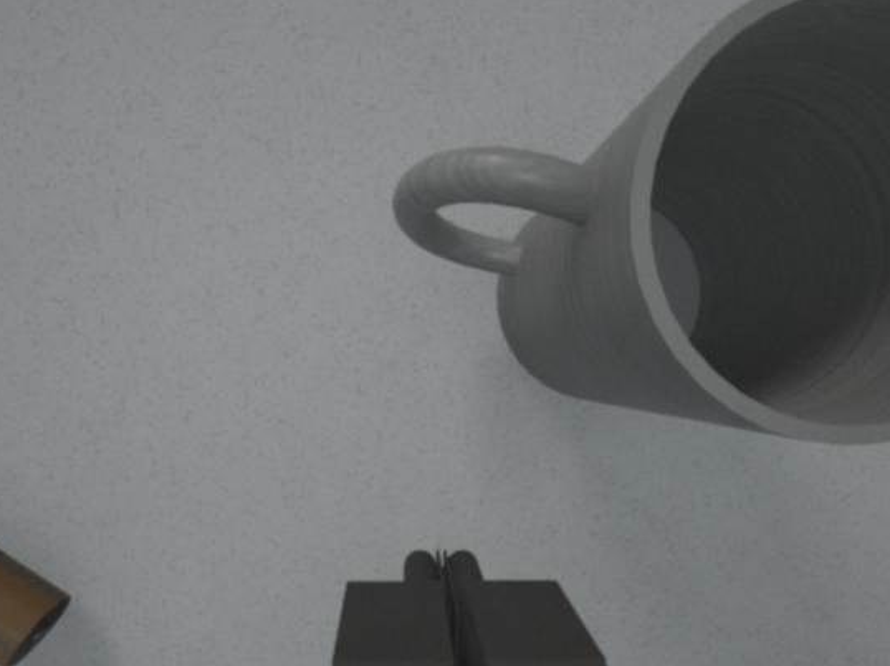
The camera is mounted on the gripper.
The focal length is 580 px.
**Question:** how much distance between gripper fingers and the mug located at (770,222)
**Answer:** 0.128m.

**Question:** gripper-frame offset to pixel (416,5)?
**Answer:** Left by 0.003m, then up by 0.164m, then forward by 0.076m.

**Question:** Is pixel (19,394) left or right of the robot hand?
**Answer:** Left.

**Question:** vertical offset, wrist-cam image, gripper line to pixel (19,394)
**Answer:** Up by 0.038m.

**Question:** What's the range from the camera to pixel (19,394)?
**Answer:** 0.193m.

